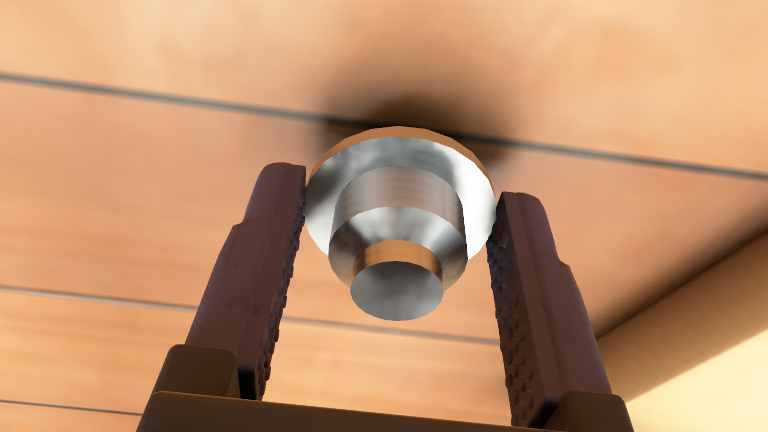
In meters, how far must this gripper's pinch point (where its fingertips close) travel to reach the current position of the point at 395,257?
0.028

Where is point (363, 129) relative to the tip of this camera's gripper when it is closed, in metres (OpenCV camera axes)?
(-0.010, -0.020, 0.009)

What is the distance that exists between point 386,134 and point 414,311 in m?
0.040

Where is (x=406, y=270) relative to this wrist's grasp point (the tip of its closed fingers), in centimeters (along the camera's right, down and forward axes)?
(0.1, 1.4, -2.4)

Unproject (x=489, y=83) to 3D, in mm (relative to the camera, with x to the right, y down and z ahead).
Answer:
(26, -33, 129)

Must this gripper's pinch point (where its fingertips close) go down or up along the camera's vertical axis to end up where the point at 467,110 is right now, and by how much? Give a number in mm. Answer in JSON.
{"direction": "up", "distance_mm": 24}

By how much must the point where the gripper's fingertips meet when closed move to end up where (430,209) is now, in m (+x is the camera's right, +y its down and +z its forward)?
(0.006, 0.002, -0.021)

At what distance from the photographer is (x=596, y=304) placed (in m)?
0.183

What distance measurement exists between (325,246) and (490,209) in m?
0.044

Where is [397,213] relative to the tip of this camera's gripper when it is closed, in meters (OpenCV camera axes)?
(-0.001, 0.003, -0.022)

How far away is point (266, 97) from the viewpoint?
13.4 centimetres

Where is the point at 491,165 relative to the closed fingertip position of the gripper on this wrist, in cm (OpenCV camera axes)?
(2.6, -1.1, 1.5)

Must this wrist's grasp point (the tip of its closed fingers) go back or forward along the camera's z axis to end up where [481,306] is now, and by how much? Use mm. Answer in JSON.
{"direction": "forward", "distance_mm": 56}

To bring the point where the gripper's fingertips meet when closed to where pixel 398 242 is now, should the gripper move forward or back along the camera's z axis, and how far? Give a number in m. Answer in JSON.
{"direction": "back", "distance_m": 0.022}

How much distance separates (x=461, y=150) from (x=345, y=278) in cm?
4.0

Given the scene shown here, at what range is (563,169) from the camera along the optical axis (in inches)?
5.71

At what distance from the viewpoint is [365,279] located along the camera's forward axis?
10.9 cm

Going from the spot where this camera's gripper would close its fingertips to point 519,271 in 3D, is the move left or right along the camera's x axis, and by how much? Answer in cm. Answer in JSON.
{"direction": "right", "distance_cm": 2.4}

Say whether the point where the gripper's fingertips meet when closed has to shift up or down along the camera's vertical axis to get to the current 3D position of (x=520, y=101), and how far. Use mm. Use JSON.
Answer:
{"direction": "up", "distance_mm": 26}

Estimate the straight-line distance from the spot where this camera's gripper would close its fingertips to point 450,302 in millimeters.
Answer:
68
